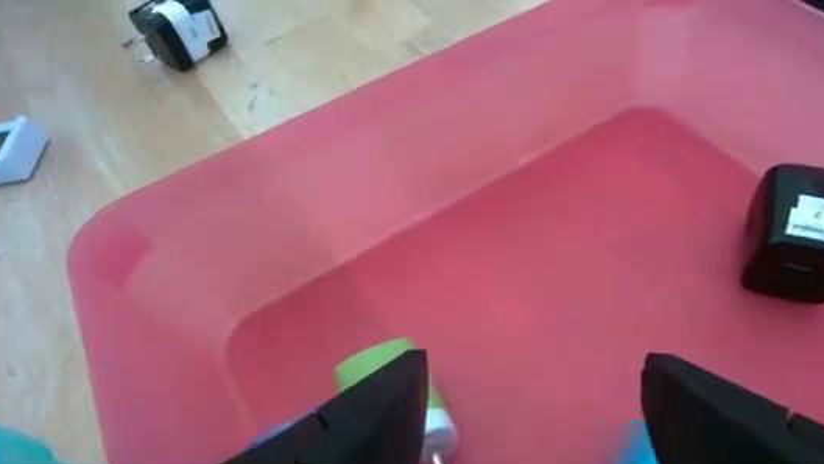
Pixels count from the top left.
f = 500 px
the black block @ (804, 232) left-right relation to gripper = right
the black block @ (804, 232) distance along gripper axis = 2.6 inches
